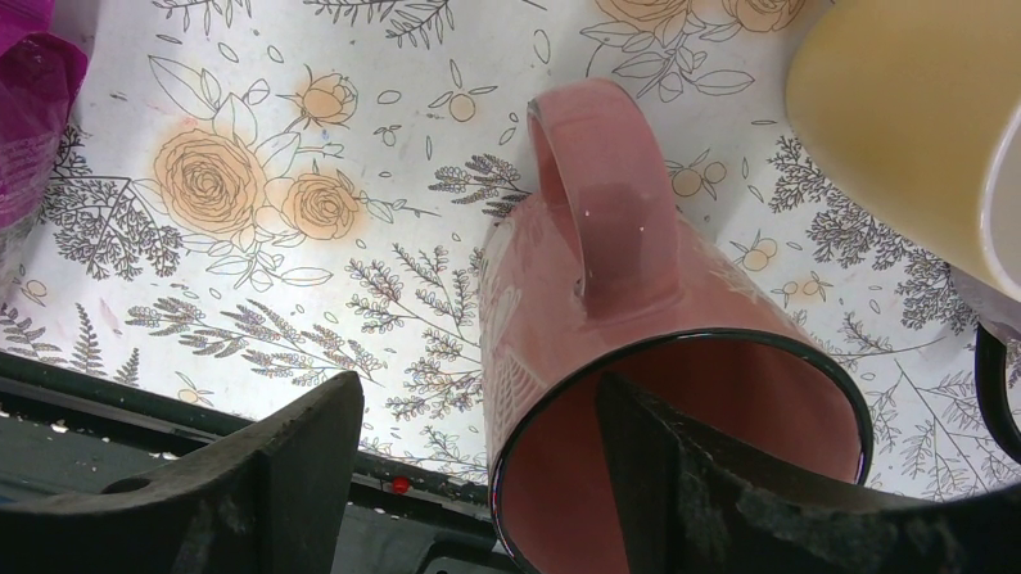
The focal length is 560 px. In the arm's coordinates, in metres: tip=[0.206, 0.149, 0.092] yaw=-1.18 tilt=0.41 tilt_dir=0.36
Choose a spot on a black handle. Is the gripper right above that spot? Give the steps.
Black handle: at (992, 398)
Going straight down, the gripper lands at: (478, 276)
Error right in the picture ~ 0.206 m
Error up in the picture ~ -0.048 m
Picture right, in the arm's axes = (cos(yaw), sin(yaw)) = (cos(-1.18), sin(-1.18)) = (0.381, -0.925)
Picture up, in the arm's axes = (-sin(yaw), cos(yaw)) = (0.925, 0.381)
Move = error right * picture right + error up * picture up = 0.206 * (0.381, -0.925) + (-0.048) * (0.925, 0.381) = (0.034, -0.209) m
Target = tip + move = (0.206, 0.149) + (0.034, -0.209) = (0.240, -0.060) m
Length of the move = sqrt(0.034**2 + (-0.209)**2) = 0.212 m
Lined up (within 0.02 m)? 0.212 >= 0.02, so no
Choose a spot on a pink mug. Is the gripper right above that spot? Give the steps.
Pink mug: at (614, 295)
Going straight down, the gripper lands at: (478, 276)
Error right in the picture ~ 0.023 m
Error up in the picture ~ 0.043 m (measured in the arm's xy plane; from this camera angle, the point appears below the landing spot)
Picture right, in the arm's axes = (cos(yaw), sin(yaw)) = (cos(-1.18), sin(-1.18)) = (0.381, -0.925)
Picture up, in the arm's axes = (-sin(yaw), cos(yaw)) = (0.925, 0.381)
Move = error right * picture right + error up * picture up = 0.023 * (0.381, -0.925) + 0.043 * (0.925, 0.381) = (0.049, -0.005) m
Target = tip + move = (0.206, 0.149) + (0.049, -0.005) = (0.255, 0.144) m
Length of the move = sqrt(0.049**2 + (-0.005)**2) = 0.049 m
Lined up (within 0.02 m)? 0.049 >= 0.02, so no
